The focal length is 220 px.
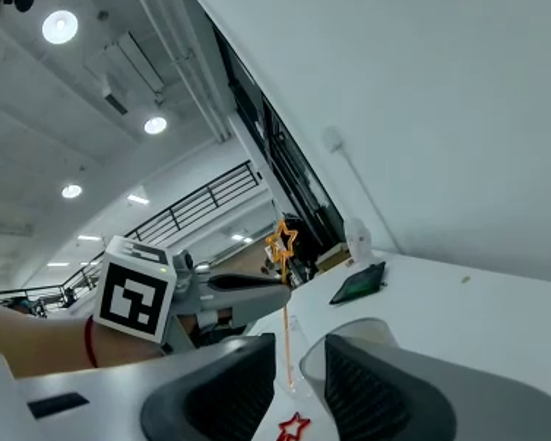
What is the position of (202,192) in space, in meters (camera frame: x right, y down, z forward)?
(-1.921, -0.748, 5.702)

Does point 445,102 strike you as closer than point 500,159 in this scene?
No

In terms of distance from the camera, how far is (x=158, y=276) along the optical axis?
0.560 ft

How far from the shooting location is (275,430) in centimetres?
21.5

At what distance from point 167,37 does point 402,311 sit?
4590 mm

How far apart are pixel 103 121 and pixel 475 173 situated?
587.0 centimetres

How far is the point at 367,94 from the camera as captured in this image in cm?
52.3

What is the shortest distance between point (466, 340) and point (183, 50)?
15.657 feet

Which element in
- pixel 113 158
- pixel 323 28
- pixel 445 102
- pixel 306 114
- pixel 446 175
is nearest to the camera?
pixel 445 102

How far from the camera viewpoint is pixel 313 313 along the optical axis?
0.59 meters

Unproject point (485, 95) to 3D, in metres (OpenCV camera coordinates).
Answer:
(0.329, -0.206, 0.234)

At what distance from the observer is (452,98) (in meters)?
0.30

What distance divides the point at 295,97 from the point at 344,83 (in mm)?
424

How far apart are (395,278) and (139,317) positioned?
52.0 centimetres

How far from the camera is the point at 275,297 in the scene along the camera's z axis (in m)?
0.23

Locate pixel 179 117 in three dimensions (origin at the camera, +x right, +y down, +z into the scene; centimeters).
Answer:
(-246.0, -258.6, 514.8)

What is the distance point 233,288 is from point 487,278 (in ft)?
1.20

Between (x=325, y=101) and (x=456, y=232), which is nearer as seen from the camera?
(x=456, y=232)

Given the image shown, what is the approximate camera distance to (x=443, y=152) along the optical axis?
15.15 inches

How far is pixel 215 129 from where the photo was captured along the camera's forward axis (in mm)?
5385

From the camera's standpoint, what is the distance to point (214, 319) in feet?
0.67

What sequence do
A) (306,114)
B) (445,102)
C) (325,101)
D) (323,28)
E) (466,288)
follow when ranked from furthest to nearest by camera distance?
(306,114)
(325,101)
(323,28)
(445,102)
(466,288)

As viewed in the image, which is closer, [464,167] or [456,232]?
[464,167]
